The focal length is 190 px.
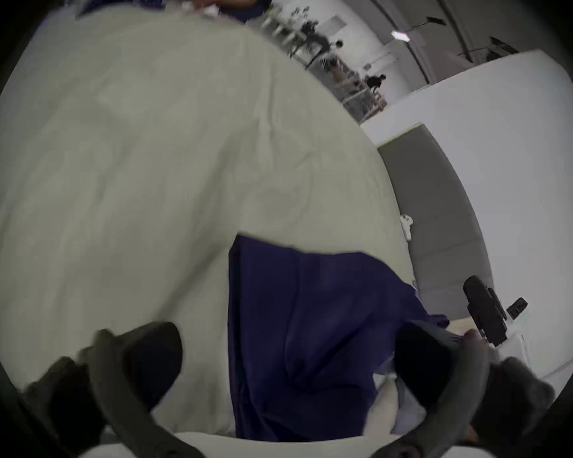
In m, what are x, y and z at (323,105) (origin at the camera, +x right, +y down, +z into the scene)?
(0.122, -0.420, 0.542)

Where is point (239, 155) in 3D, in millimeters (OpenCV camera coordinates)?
(-56, -88, 208)

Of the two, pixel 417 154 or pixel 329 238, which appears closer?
pixel 329 238

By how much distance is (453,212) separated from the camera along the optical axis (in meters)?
0.649

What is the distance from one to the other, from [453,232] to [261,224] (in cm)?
90.1

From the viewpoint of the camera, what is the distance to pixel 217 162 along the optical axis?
182mm

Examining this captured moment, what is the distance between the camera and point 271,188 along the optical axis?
0.745ft

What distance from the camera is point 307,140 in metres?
0.345

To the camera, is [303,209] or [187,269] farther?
[303,209]

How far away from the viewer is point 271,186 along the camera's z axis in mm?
227

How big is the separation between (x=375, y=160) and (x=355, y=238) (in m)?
0.653

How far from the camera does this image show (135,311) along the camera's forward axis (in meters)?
0.091

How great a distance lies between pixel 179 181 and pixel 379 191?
658mm

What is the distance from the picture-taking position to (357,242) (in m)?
0.348

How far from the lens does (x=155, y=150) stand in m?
0.138

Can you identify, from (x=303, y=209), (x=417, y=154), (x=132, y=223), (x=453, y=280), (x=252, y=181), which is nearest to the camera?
(x=132, y=223)

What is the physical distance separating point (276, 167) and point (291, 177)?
2.6 cm

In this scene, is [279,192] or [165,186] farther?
[279,192]

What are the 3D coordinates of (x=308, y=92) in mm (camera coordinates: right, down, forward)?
(69, -447, 503)

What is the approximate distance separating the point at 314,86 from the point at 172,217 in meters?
0.748

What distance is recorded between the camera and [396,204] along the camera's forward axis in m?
0.852

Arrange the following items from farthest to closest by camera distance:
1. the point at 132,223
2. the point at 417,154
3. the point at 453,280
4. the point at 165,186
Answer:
the point at 417,154 > the point at 453,280 > the point at 165,186 > the point at 132,223

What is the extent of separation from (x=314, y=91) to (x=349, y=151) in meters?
0.285
